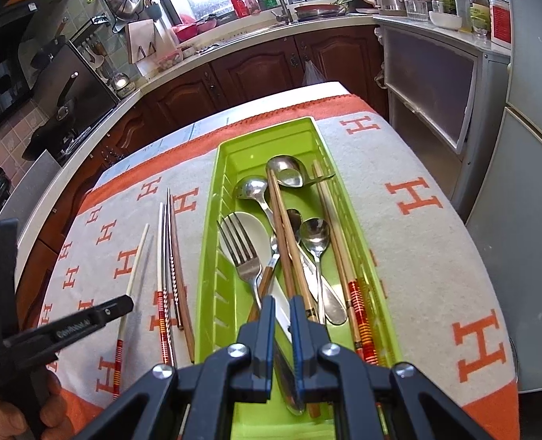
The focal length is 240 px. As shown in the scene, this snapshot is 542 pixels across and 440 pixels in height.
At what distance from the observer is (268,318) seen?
0.098 meters

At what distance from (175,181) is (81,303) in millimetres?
244

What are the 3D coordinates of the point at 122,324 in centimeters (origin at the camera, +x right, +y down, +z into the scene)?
(-16.6, 11.0, 21.2)

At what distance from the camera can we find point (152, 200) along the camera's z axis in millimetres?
349

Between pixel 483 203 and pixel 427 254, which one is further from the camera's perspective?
pixel 483 203

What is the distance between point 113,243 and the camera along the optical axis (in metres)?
0.318

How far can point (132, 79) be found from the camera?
0.971m

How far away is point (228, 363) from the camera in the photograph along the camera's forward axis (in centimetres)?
6.8

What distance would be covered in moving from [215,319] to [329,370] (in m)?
0.109

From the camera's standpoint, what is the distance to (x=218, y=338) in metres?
0.151

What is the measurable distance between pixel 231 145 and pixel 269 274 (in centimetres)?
17.6

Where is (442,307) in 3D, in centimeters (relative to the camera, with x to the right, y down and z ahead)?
(12.6, 6.2, 13.6)

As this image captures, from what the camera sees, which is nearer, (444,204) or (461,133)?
(444,204)

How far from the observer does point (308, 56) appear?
84.7cm

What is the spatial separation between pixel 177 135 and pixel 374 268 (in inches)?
20.20

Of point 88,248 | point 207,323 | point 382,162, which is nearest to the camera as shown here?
point 207,323

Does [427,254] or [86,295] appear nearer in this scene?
[427,254]

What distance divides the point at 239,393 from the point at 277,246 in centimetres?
14.5

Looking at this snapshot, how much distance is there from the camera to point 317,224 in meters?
0.203

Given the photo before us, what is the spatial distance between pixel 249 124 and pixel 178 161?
5.49 inches

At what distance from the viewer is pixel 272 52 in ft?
2.742

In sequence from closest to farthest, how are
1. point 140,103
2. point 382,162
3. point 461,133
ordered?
point 382,162, point 461,133, point 140,103

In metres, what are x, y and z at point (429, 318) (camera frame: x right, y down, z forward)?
(0.113, 0.069, 0.135)
